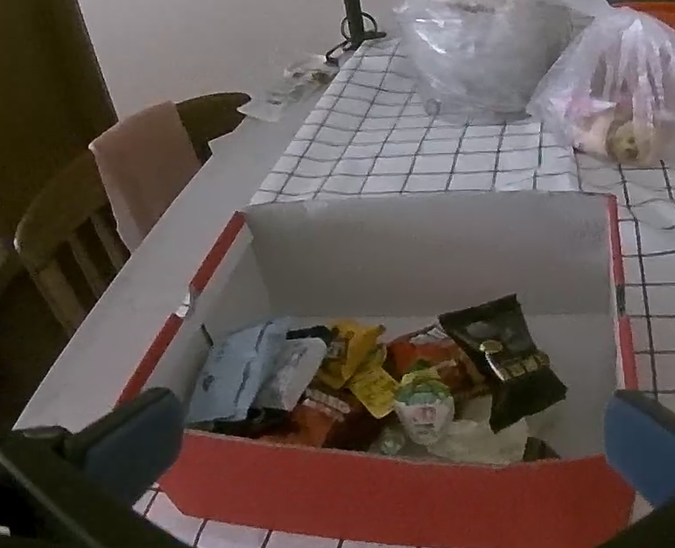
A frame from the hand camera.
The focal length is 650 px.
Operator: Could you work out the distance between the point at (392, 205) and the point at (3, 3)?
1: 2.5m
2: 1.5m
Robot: 1
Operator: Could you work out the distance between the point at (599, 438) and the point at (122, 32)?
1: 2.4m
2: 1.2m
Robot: 2
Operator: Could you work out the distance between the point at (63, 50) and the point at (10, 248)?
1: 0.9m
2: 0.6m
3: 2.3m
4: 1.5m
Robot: 1
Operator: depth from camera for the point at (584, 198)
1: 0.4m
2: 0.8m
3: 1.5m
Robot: 1
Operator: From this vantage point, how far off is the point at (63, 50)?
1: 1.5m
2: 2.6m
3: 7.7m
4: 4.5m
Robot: 2
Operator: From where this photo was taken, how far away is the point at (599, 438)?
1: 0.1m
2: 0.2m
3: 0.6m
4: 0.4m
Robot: 4
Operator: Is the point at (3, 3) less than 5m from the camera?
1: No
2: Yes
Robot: 2
